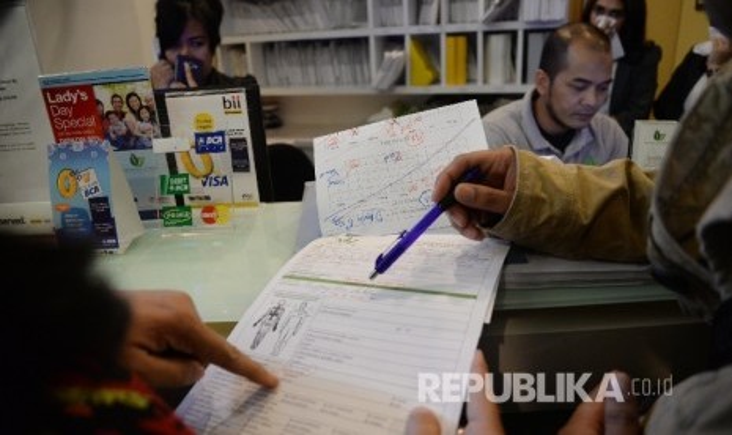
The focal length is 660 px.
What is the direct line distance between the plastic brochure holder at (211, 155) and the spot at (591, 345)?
70.7 cm
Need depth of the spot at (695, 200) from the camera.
65.6 cm
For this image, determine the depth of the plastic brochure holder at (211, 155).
117.6 cm
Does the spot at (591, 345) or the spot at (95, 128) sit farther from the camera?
the spot at (95, 128)
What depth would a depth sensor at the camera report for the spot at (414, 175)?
106.2 cm
